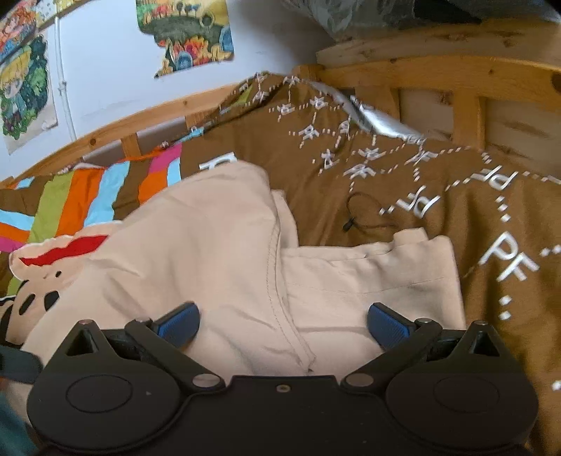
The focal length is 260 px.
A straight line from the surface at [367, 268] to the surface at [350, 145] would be 10.1 inches long.
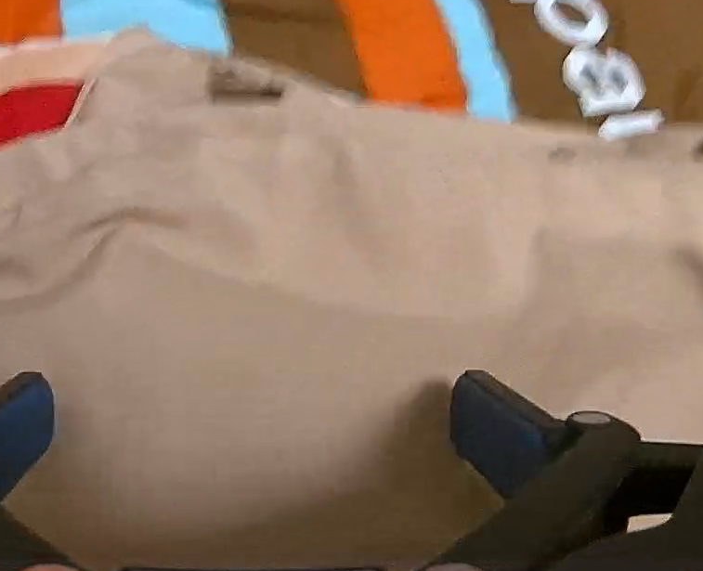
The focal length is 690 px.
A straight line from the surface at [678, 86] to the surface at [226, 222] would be 13.8 inches long.
